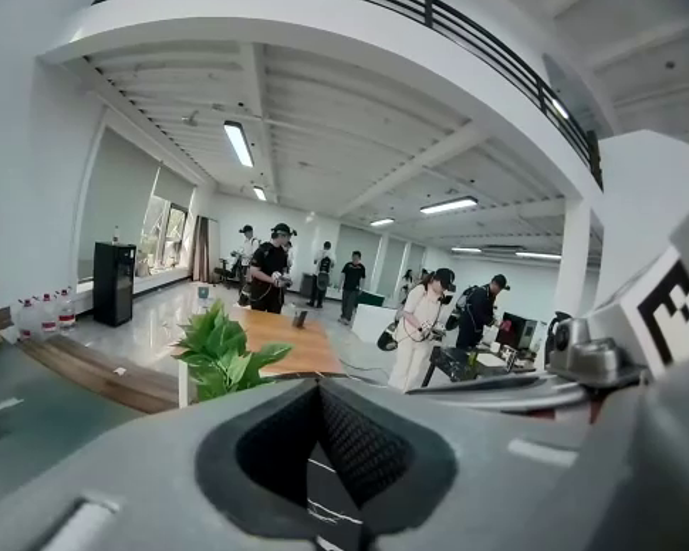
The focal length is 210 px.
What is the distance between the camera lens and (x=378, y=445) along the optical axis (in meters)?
0.07

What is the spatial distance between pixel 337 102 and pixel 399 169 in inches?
50.96

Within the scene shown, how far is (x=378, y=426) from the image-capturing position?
0.217ft

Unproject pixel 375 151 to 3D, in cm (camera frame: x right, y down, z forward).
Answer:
(43.0, -160.7, 257.1)

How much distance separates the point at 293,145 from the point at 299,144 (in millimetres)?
115

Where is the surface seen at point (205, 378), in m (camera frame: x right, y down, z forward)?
(-0.240, 0.182, 0.305)

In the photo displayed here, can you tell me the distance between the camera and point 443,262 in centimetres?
469.8

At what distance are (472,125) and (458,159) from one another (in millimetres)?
714

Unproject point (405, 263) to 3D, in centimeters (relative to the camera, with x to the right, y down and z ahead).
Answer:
(135.4, -26.9, 471.0)

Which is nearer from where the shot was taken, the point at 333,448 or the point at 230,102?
the point at 333,448

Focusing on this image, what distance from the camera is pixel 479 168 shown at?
7.517 feet

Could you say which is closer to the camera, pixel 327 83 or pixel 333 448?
pixel 333 448

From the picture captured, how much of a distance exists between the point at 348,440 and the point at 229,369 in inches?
13.65

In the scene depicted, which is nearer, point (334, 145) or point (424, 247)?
point (334, 145)

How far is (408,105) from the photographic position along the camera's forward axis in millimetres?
1707

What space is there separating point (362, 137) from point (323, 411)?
284.6 centimetres

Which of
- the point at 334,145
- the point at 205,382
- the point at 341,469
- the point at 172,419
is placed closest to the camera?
the point at 172,419

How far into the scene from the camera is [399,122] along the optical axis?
197.1cm

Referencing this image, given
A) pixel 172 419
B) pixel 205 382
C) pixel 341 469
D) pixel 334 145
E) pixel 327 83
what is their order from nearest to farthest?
pixel 172 419
pixel 341 469
pixel 205 382
pixel 327 83
pixel 334 145

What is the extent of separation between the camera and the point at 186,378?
3.198ft

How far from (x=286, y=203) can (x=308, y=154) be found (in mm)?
1980

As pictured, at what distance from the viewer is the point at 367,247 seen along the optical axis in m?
4.76

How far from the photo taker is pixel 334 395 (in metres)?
0.09
